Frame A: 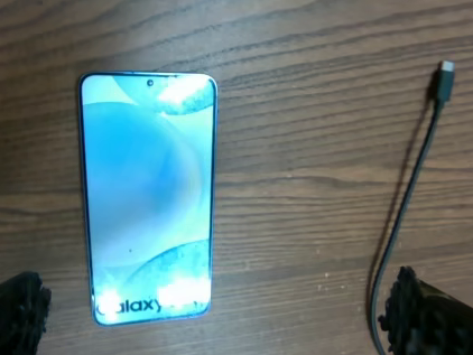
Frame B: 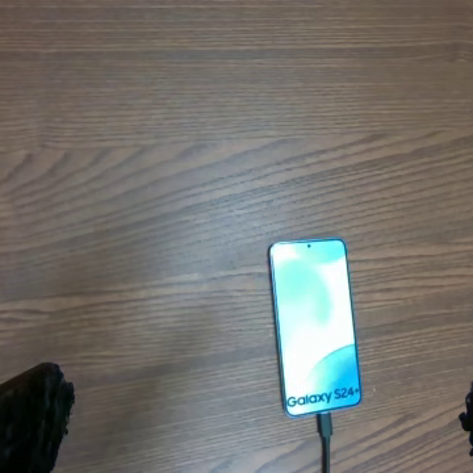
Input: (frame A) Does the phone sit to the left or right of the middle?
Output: left
